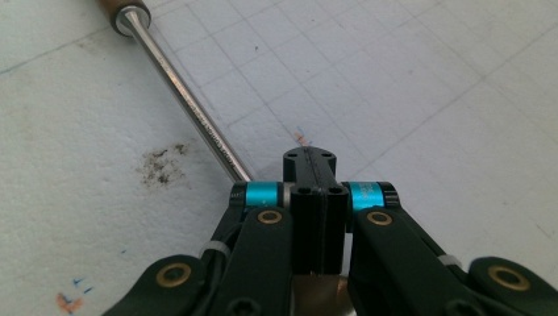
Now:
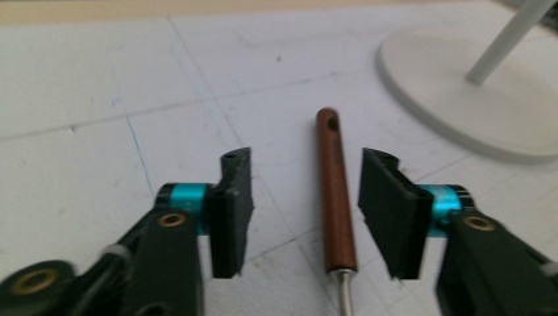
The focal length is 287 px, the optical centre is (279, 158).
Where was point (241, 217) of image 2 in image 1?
on the gripper
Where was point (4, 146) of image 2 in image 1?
out of view
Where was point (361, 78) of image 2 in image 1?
out of view
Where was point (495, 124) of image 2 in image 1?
out of view
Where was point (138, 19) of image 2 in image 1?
out of view
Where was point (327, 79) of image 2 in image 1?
out of view
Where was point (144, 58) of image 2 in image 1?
out of view
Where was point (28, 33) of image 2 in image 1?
out of view
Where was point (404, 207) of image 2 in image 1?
on the gripper
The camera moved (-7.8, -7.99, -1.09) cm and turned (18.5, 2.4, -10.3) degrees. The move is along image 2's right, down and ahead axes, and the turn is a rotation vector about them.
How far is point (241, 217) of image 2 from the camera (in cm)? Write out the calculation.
In image 1: it moves with the camera, so can't triangulate
Depth by eye ≈ 8.7 cm
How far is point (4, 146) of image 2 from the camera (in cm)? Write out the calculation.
In image 1: out of view, so can't triangulate
Depth by eye ≈ 17.0 cm
